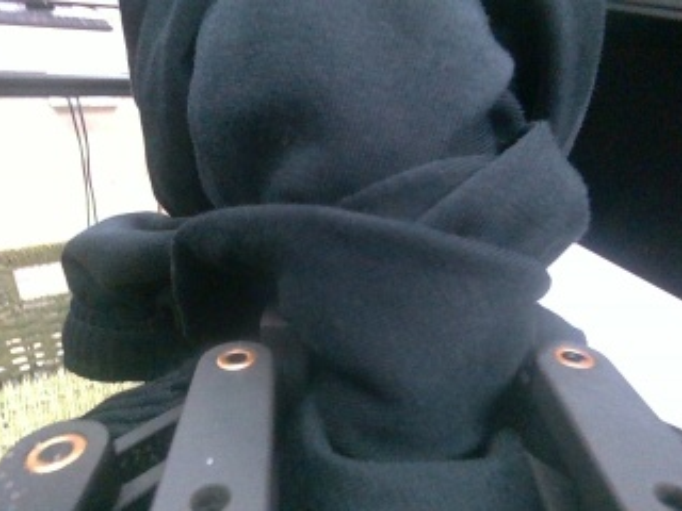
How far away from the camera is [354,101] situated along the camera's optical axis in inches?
2.69

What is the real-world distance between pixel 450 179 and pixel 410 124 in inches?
0.41

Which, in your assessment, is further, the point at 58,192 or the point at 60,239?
the point at 58,192

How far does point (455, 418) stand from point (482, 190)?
1.35 inches

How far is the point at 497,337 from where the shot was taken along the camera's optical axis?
0.07m

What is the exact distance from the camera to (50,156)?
1099mm

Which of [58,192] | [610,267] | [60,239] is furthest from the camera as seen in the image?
[58,192]

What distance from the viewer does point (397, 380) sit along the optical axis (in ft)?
0.22

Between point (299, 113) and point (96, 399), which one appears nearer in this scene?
point (299, 113)

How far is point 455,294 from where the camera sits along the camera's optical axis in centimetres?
6.6

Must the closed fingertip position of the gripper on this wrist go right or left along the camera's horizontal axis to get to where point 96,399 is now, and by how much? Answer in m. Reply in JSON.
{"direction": "left", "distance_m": 0.191}

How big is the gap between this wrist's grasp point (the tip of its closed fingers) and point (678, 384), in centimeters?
50.9

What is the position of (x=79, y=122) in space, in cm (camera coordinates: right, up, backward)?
(-63.2, 32.2, -110.3)

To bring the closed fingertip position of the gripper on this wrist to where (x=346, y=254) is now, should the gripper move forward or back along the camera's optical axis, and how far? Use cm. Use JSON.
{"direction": "back", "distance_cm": 4.5}

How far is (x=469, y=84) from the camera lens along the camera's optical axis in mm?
69

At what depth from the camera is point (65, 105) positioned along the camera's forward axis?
106.9cm

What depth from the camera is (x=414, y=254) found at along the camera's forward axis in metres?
0.07

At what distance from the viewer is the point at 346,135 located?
0.07 metres

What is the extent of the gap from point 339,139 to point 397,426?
0.04 meters

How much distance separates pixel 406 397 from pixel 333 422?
1.3 cm

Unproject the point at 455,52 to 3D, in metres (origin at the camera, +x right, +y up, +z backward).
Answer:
(0.017, 0.030, -0.068)

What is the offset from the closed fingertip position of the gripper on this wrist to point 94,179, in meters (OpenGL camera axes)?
(-0.650, 0.205, -1.077)

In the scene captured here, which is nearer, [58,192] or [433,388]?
[433,388]

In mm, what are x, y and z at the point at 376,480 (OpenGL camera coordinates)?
(5, -31, -64)

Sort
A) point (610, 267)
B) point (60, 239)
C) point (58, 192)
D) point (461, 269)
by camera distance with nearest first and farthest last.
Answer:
point (461, 269)
point (60, 239)
point (610, 267)
point (58, 192)
